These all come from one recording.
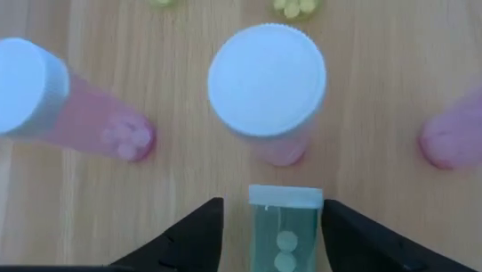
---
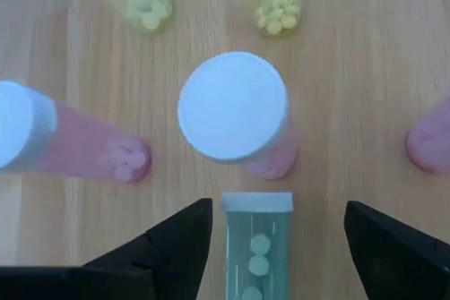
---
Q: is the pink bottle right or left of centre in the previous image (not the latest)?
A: Left
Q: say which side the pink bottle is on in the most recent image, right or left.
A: Left
